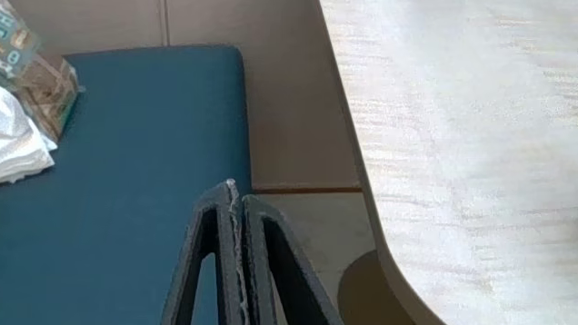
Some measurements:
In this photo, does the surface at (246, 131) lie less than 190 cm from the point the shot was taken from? yep
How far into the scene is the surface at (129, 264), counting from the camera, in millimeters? 843
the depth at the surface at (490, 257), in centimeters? 40.6
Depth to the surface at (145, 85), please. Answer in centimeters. 133.9
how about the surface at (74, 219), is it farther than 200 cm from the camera nope
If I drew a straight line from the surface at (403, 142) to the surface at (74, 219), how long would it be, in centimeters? 60.8
